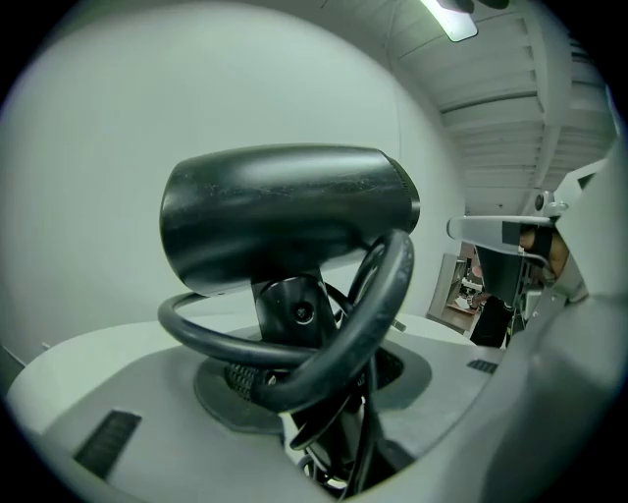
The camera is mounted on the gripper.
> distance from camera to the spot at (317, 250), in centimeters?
~7.6 cm.
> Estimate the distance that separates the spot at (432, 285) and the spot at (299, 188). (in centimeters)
~158.2 cm.
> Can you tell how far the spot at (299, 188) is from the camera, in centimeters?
~6.1 cm.
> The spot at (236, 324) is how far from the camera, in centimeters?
~37.5 cm.
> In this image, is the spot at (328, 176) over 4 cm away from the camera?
Yes.
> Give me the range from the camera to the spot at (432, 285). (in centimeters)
~114.4 cm.
